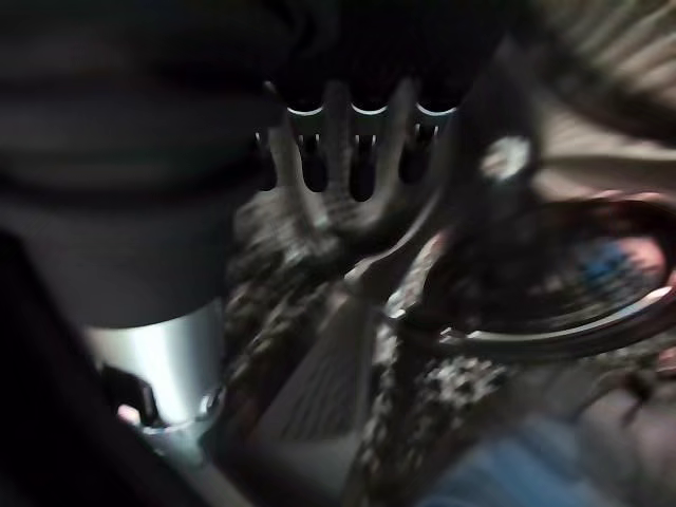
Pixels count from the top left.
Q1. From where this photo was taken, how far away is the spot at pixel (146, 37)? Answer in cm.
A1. 4.3 centimetres

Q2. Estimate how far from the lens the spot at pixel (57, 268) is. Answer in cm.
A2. 6.6 centimetres

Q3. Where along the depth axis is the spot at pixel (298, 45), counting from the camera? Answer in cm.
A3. 6.1 centimetres

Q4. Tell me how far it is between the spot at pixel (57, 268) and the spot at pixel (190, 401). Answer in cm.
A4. 5.1 centimetres

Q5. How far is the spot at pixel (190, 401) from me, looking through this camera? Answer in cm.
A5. 9.7 centimetres

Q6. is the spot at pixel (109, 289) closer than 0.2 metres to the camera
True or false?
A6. true

